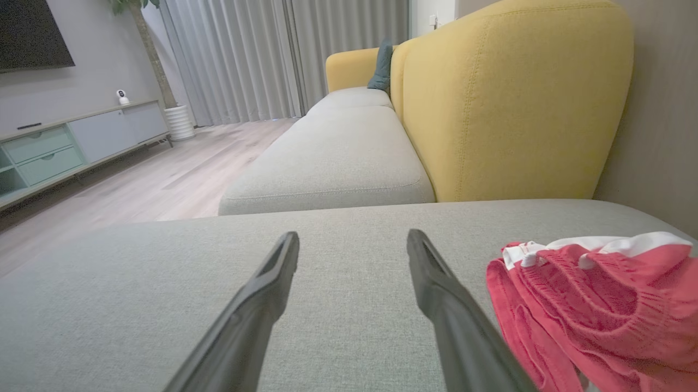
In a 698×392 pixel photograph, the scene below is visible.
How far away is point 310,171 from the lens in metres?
0.705

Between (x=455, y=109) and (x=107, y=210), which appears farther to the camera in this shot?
(x=107, y=210)

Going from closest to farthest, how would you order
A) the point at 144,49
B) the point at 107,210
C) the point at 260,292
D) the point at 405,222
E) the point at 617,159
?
the point at 260,292
the point at 405,222
the point at 617,159
the point at 107,210
the point at 144,49

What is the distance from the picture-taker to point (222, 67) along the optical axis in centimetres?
346.7

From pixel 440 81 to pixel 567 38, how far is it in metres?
0.241

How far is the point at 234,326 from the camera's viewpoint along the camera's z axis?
6.7cm

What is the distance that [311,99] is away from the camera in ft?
11.815

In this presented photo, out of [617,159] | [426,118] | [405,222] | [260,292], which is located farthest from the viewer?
[426,118]

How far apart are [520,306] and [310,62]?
3.819m

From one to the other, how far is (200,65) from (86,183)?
7.218 feet

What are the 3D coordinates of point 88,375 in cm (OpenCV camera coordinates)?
(-24.8, 15.0, 24.1)

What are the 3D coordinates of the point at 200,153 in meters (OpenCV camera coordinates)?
(-1.423, -0.619, 2.546)

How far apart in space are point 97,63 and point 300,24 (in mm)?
2124

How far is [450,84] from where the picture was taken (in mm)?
528

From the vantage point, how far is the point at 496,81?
45.3cm

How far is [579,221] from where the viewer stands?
1.225 feet

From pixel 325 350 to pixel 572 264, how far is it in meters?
0.214

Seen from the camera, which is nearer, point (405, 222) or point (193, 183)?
point (405, 222)

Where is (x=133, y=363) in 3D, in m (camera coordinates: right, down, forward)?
(-0.205, 0.139, 0.247)

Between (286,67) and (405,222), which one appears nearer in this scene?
(405,222)

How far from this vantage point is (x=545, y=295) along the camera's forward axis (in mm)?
209

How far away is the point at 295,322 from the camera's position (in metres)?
0.264

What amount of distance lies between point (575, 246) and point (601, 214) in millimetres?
257
